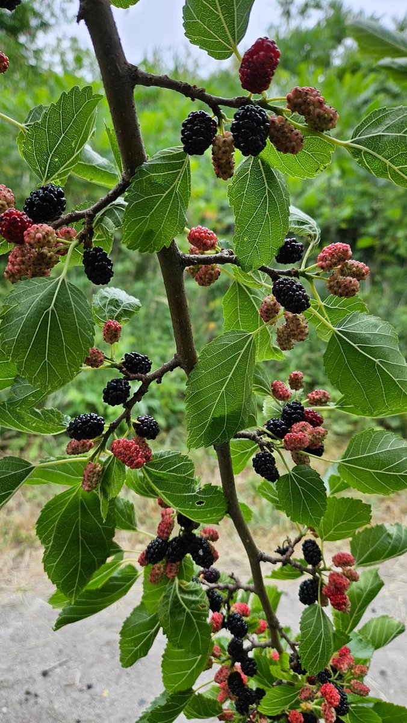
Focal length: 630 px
Input: Please give distance of the green leaf near [258, 212] from the red unripe mulberry near [259, 65]. In cm, please. Reply in plain English.
Output: Approximately 6.0cm.
Input: The green leaf near [258, 212] or the red unripe mulberry near [259, 65] bigger? Reply in plain English.
Output: The bigger one is the green leaf.
Input: How wide is the green leaf near [258, 212], for grasping purposes (cm)? Reply in plain English.
Output: roughly 2.4cm
Input: Before I do anything, I need to know how wide the red unripe mulberry near [259, 65] is. In cm, please. Reply in plain English.
Output: Maybe 1.4cm.
Input: what depth is the red unripe mulberry near [259, 65] at
In cm, please. Reply in plain English.
Output: The depth is 26.1cm.
